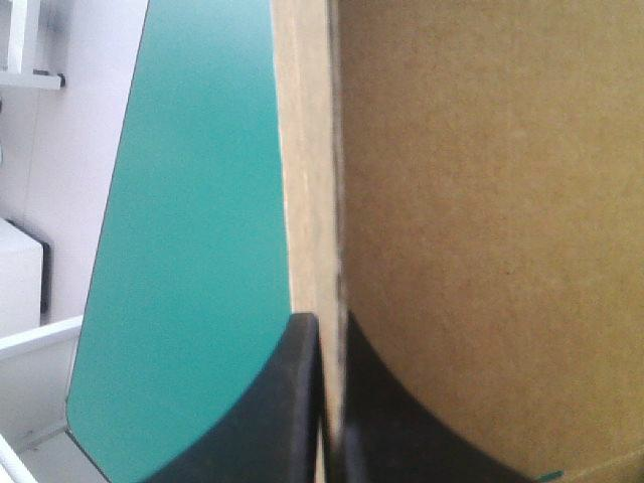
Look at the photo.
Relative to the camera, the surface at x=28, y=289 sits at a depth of 95.3 inches.
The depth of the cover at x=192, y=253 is 17.4 inches.
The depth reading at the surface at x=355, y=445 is 2.6 inches.
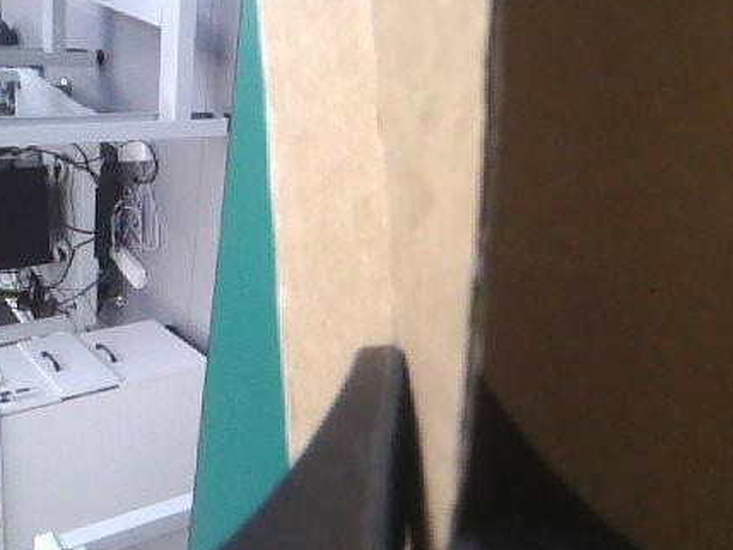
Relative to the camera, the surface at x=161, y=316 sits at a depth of 123.7 inches.
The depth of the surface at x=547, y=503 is 3.1 inches.
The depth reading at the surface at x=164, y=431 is 110.5 inches.
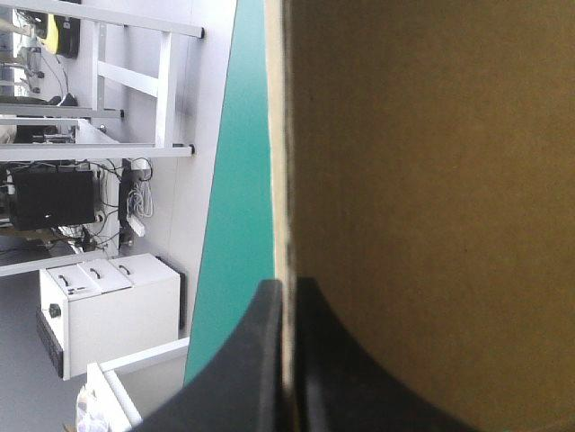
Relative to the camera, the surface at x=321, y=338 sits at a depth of 3.4 inches.
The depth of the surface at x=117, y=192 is 96.7 inches.
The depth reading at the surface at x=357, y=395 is 2.6 inches.
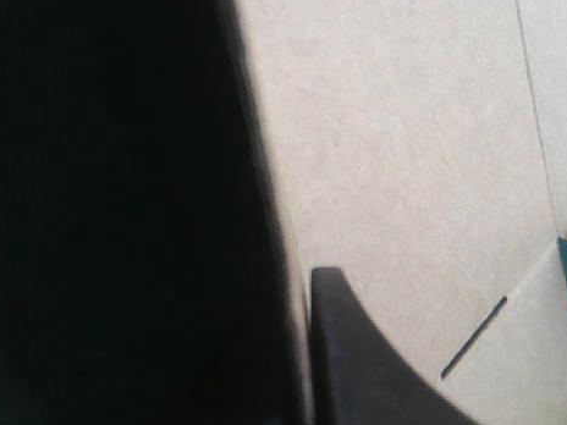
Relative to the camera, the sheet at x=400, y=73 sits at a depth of 8.8 inches.
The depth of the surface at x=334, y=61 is 7.9 inches.
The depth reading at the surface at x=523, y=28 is 11.2 inches.
